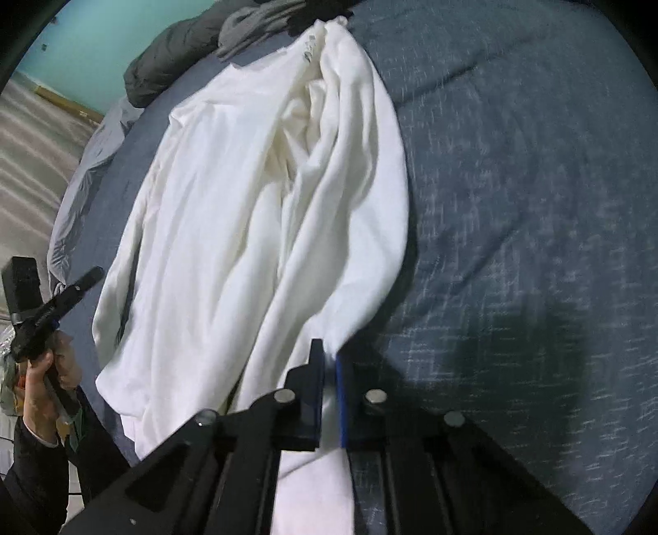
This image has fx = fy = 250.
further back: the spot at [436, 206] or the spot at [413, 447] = The spot at [436, 206]
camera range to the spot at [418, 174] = 5.8 inches
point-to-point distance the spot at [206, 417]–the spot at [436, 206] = 6.1 inches
